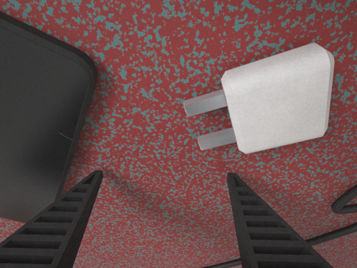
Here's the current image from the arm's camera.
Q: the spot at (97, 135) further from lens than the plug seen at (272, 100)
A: Yes
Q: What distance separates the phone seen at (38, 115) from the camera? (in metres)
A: The depth is 0.099 m.
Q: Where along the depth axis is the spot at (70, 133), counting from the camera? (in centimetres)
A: Roughly 10.5 cm.
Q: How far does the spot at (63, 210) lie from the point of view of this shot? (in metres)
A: 0.111 m, roughly.
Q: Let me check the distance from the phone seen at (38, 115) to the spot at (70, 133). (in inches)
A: 0.6 in
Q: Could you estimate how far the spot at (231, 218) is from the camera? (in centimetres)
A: Somewhere near 17.1 cm.
